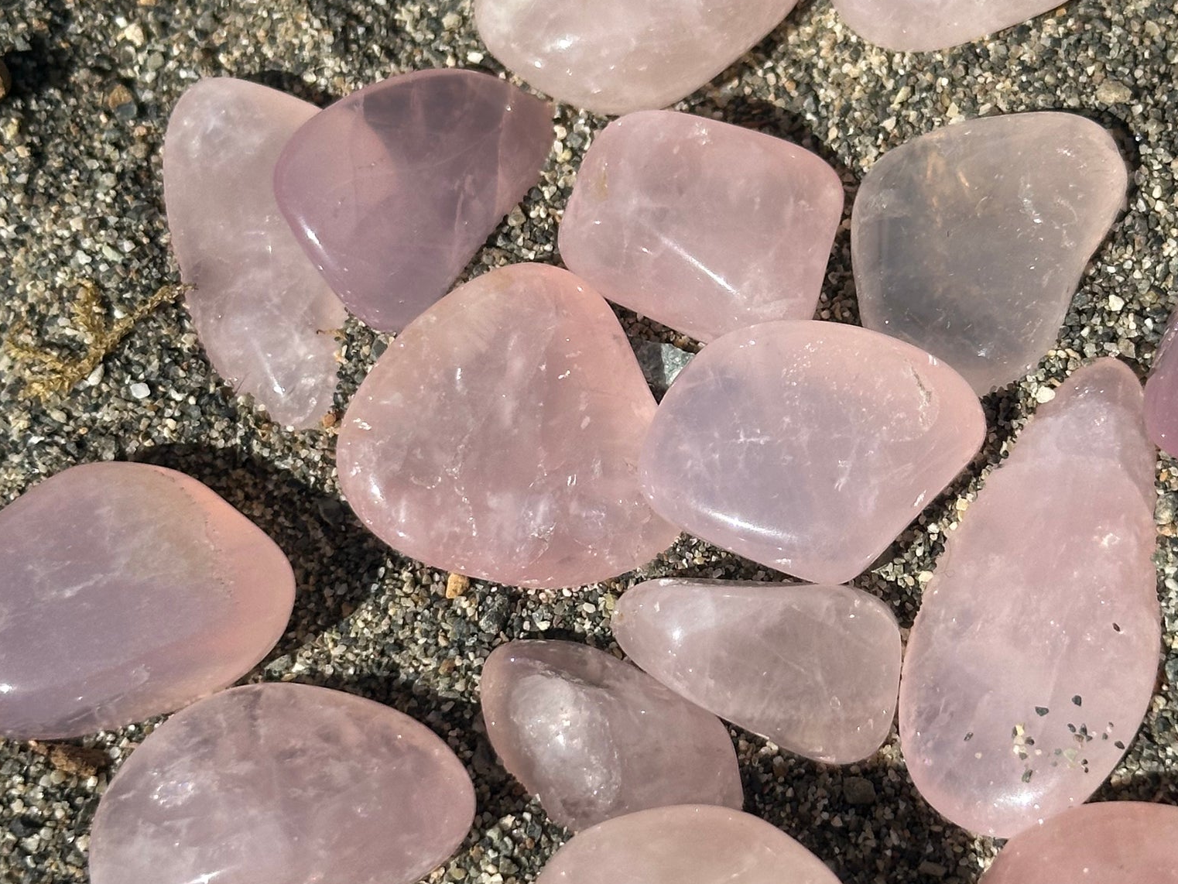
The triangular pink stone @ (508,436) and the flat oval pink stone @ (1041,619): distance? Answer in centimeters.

About 4.1cm.

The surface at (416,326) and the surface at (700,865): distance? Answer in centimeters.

About 4.5cm.

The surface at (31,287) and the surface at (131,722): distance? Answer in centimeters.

About 3.4cm.

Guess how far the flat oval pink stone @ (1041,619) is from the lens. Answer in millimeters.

About 146mm.

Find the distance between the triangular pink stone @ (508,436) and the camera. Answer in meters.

About 0.150m.

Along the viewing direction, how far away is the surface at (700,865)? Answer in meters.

About 0.140m.

